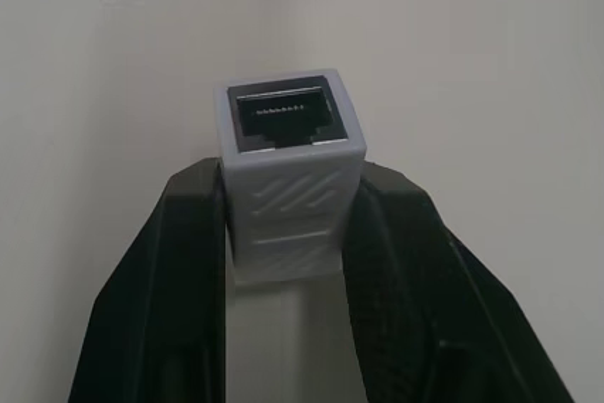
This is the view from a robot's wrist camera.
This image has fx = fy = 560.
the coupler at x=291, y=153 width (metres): 0.020
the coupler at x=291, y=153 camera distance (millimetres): 80
